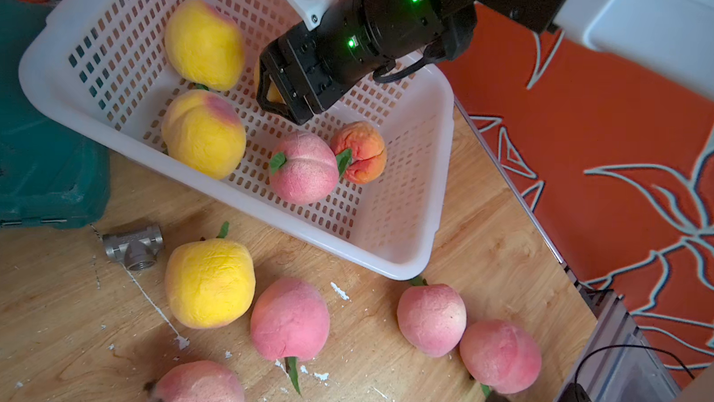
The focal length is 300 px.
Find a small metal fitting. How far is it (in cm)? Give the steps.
Position in the image: (131, 249)
Opposite edges: (130, 232), (138, 270)
Size in pixels = sqrt((138 - 130)^2 + (270 - 232)^2) = 39 px
Actual size: about 3.4 cm
Distance = focal length * actual size / size in pixels = 300 * 3.4 / 39 = 26.2 cm
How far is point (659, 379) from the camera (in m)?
0.544
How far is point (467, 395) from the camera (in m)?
0.438
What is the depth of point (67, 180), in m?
0.248
